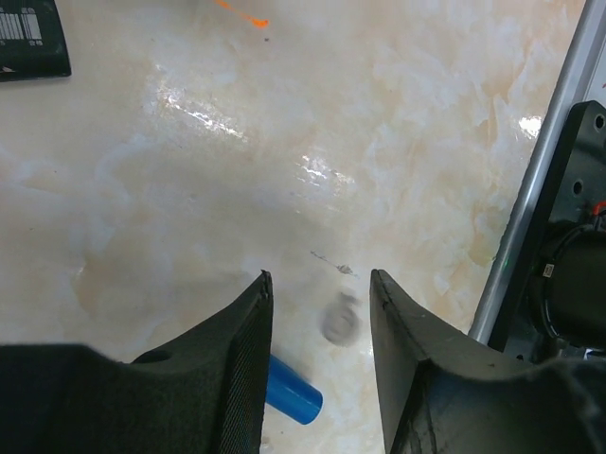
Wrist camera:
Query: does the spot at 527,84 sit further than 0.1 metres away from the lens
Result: Yes.
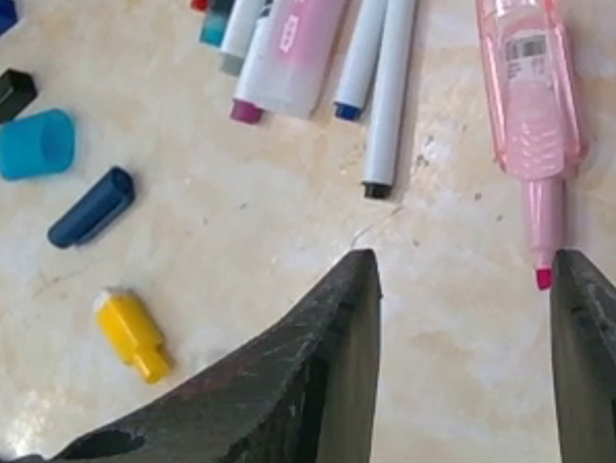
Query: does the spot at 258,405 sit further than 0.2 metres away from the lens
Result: No.
